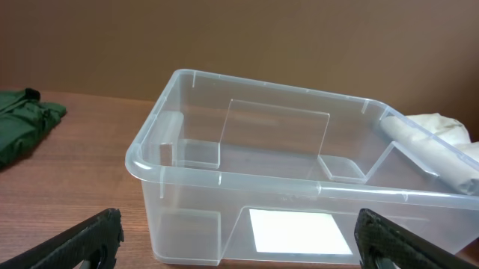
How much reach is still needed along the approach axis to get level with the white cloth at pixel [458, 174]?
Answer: Looks like 17 centimeters.
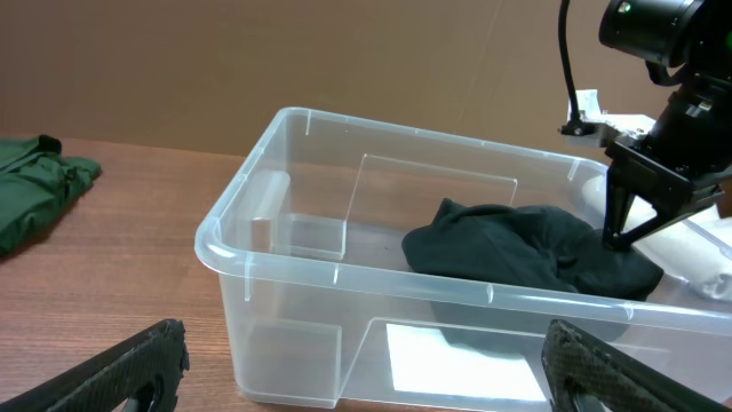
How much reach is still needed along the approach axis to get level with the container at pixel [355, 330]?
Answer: Looks like 9 centimeters.
